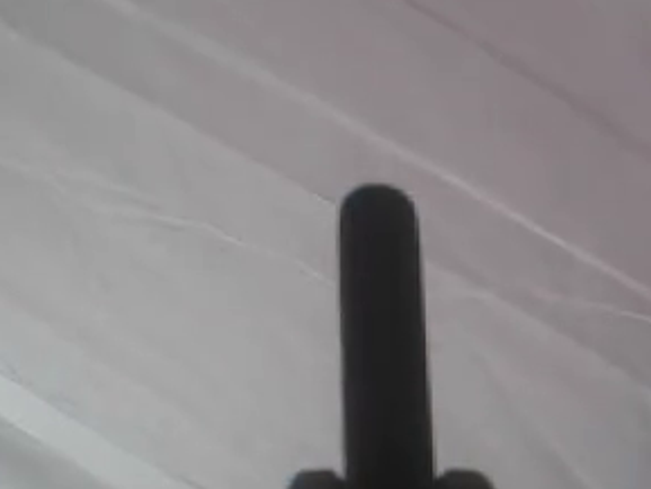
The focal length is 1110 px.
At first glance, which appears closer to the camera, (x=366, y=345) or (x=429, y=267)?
(x=366, y=345)

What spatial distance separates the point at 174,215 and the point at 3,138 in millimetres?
96

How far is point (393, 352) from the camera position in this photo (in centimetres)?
11.5

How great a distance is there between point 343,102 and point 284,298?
0.401 feet

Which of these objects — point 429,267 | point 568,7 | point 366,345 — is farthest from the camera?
point 429,267

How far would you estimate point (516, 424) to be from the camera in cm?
47.2

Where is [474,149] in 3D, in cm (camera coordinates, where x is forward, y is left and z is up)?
(38.9, -5.2, 3.3)

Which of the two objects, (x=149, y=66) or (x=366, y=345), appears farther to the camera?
(x=149, y=66)

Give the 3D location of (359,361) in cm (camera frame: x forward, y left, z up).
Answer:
(11.5, -0.4, -1.2)

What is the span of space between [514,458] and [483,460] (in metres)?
0.018

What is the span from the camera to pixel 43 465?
0.751 metres

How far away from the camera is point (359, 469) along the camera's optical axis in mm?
109

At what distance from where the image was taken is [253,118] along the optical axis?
17.09 inches

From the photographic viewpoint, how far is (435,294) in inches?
17.54

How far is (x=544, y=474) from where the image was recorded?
48.4 centimetres

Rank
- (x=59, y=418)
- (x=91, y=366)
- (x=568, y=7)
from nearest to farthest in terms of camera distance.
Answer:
(x=568, y=7) → (x=91, y=366) → (x=59, y=418)

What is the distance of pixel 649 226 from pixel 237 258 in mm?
195

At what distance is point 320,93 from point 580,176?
3.94 inches

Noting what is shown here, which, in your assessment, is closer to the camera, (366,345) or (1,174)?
(366,345)

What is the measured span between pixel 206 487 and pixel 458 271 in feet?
0.937

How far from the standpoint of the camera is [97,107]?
0.477m

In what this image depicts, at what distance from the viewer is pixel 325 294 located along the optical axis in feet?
1.576

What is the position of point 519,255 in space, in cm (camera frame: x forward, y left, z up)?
(40.9, -7.2, -0.4)
